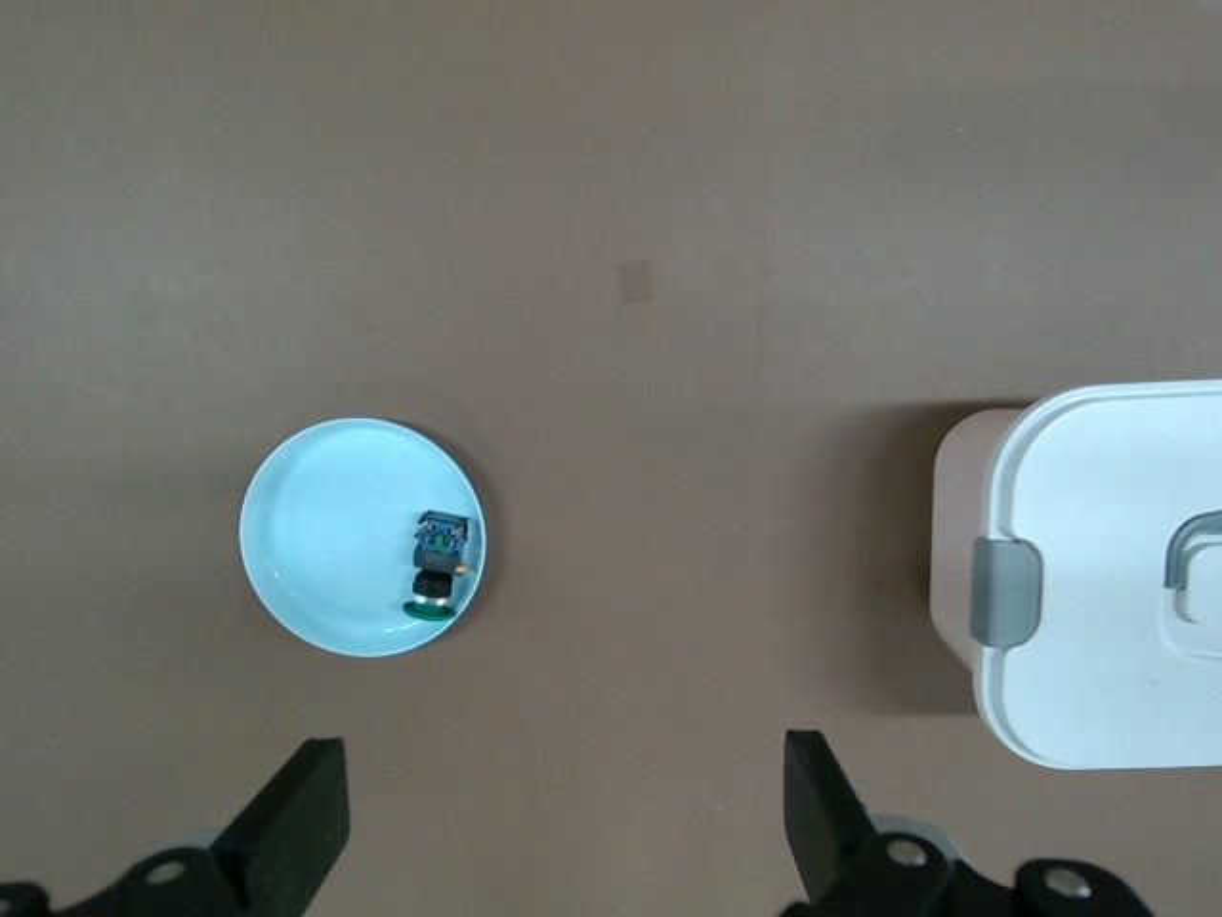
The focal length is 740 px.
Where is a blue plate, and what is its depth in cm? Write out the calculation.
Pixel: (316, 554)
Opposite edges: (239, 537), (485, 537)
Apparent span = 485 - 239 = 246 px
Actual span ≈ 18.6 cm
Depth = focal length * actual span / apparent span = 740 * 18.6 / 246 = 56.0 cm
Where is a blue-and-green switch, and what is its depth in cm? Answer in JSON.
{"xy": [442, 562], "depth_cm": 54.7}
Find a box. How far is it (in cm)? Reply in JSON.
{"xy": [1108, 575], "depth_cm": 42.8}
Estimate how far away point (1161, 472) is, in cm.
41.9
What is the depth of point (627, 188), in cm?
54.1
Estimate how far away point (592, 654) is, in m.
0.593
